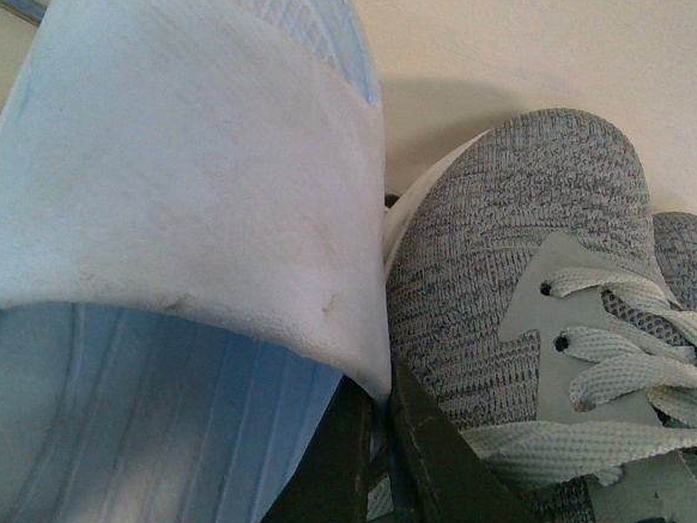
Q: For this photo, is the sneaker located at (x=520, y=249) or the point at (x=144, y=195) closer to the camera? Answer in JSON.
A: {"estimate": "point at (x=144, y=195)"}
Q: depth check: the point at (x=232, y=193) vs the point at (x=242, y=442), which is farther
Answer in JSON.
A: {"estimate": "point at (x=242, y=442)"}
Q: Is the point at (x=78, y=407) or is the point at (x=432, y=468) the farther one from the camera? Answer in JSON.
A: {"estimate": "point at (x=78, y=407)"}
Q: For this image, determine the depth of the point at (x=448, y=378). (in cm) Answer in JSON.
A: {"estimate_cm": 10}
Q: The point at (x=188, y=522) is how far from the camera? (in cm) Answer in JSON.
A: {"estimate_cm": 11}
